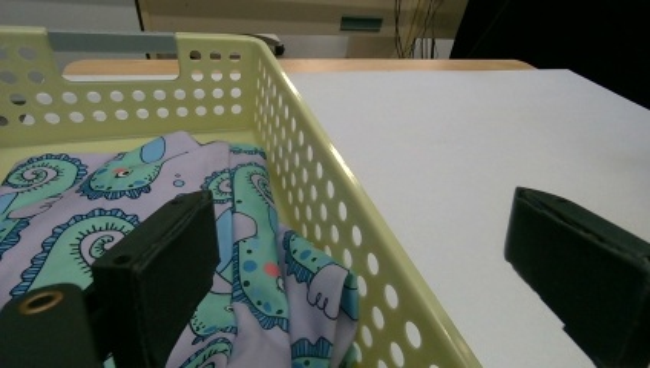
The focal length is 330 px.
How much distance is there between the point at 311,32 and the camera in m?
1.466

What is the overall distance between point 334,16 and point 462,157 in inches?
52.25

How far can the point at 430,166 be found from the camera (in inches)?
12.37

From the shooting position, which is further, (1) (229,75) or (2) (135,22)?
(2) (135,22)

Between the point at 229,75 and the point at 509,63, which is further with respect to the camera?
the point at 509,63

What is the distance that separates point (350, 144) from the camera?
32.2 cm

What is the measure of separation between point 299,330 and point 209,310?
40 mm

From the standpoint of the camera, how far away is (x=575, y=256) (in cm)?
6.9

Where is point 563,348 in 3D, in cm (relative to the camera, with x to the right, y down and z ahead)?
(13.9, 9.6, 19.3)

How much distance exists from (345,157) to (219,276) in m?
0.176

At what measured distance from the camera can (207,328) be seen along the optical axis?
136 mm

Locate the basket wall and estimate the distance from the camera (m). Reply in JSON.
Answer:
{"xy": [322, 207], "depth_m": 0.175}

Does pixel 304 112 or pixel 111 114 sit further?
pixel 111 114

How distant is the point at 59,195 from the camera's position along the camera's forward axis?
0.197m

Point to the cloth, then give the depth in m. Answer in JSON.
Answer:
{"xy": [115, 207], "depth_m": 0.179}

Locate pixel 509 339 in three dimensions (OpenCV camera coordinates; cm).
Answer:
(10.7, 9.0, 19.2)

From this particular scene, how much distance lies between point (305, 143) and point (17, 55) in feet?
0.671

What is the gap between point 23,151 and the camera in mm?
247

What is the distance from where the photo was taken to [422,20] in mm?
1596
